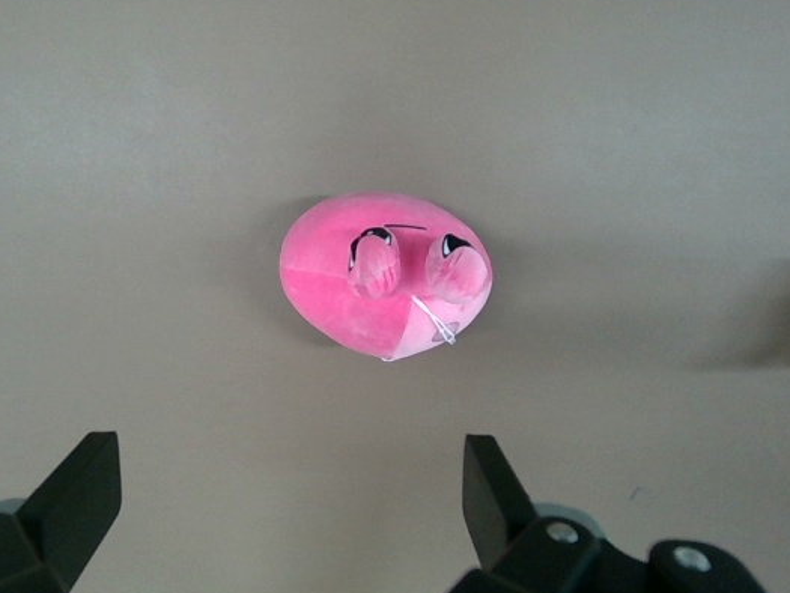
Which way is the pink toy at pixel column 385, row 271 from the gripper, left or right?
Right!

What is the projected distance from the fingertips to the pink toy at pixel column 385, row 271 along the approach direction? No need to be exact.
Roughly 11 in ahead of the tips.

